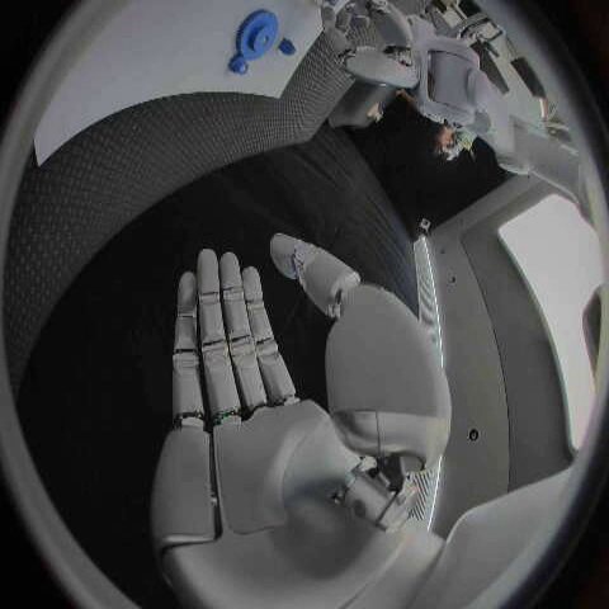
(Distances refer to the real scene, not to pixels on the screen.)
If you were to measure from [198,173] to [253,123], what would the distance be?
5.49 inches

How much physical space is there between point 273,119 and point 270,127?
20mm

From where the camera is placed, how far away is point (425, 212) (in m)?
2.159

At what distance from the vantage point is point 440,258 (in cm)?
196.3

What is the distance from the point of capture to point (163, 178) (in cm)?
18.1

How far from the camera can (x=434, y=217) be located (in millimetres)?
2142

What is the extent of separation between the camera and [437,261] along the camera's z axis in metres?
1.999

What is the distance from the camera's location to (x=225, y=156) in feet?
0.934

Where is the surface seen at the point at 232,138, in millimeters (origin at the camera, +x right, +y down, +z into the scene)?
(-131, -258, 260)

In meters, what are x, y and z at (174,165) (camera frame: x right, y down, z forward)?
(-0.191, -0.169, 0.186)

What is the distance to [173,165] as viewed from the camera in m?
0.184

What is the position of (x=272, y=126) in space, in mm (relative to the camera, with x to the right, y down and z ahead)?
(-68, -351, 332)

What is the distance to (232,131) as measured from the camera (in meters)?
0.243

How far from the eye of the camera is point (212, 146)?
231 millimetres
